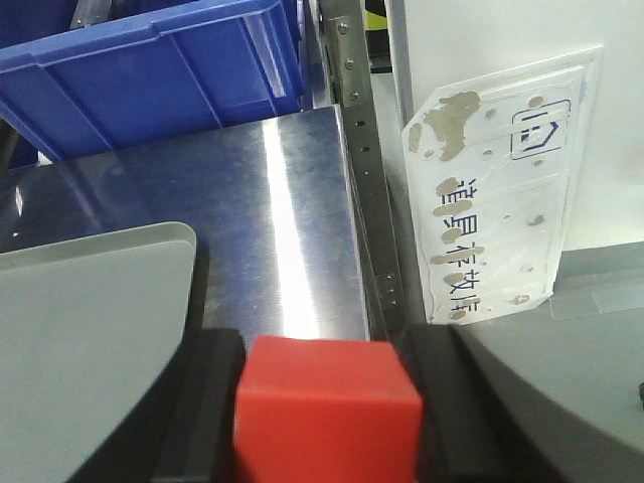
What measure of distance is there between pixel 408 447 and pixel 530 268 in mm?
1112

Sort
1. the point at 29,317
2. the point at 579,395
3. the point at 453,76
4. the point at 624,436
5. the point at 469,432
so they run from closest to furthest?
1. the point at 469,432
2. the point at 29,317
3. the point at 453,76
4. the point at 624,436
5. the point at 579,395

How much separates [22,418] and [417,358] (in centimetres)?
37.6

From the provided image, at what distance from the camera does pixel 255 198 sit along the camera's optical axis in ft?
1.56

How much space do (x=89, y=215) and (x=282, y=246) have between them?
229mm

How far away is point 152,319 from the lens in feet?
1.31

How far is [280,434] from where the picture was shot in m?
0.09

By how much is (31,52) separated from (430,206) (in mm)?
671

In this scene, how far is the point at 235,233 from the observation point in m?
0.45

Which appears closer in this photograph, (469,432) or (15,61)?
(469,432)

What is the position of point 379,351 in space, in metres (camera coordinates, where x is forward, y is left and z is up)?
(0.108, -0.012, -0.028)

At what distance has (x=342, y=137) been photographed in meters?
0.52

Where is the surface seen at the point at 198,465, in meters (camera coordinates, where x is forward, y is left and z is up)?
(0.071, 0.018, -0.034)

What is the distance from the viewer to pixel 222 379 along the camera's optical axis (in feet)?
0.30

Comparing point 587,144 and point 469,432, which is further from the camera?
point 587,144

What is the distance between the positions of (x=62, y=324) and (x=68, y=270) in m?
0.06

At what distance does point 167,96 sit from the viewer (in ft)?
1.78

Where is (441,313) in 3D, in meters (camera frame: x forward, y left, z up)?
(1.171, -0.274, -0.216)

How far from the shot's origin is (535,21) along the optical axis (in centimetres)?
73.6

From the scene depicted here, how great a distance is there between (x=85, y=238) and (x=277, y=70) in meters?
0.26

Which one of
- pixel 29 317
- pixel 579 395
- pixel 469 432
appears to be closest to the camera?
pixel 469 432

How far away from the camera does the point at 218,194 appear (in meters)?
0.49
